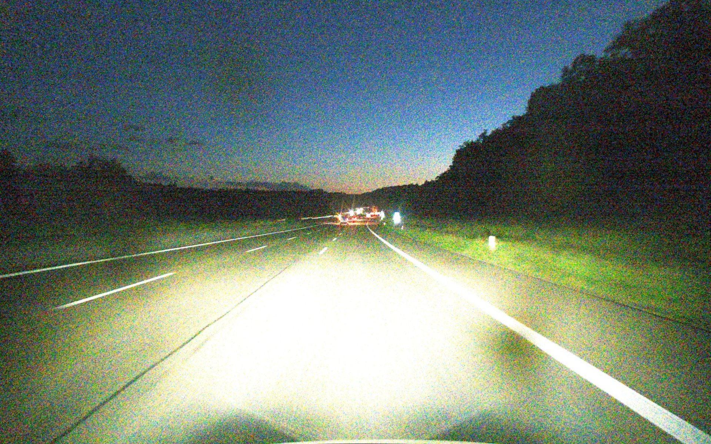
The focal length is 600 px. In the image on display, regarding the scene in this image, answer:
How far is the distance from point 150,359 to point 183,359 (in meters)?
0.34

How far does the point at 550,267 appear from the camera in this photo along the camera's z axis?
60.6 feet

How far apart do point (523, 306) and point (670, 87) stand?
44.7 metres

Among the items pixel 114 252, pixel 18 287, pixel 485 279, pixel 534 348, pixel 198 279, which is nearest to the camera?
pixel 534 348

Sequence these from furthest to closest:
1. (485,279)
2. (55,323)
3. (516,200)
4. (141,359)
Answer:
(516,200) → (485,279) → (55,323) → (141,359)

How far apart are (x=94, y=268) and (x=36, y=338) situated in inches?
452

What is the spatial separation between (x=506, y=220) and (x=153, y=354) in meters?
34.3

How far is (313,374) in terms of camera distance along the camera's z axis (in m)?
6.15

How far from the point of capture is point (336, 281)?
51.6 ft

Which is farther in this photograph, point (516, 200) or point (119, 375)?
point (516, 200)

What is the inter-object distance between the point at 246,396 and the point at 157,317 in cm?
472

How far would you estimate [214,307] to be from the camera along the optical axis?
35.0ft

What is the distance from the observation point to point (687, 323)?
9.97 m

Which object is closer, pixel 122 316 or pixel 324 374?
pixel 324 374

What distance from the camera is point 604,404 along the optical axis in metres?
5.21

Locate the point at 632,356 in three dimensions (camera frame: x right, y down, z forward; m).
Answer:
(3.29, 1.59, 7.25)

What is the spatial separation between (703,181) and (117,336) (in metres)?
23.9

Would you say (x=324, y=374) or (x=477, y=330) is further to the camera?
(x=477, y=330)

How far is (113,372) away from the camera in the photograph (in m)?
6.03

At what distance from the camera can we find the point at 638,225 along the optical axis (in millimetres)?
20866

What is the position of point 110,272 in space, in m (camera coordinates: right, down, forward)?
(-7.14, 1.48, 17.02)

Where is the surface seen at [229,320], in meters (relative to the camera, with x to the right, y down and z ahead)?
(-2.05, 1.52, 9.29)

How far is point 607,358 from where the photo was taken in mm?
7073
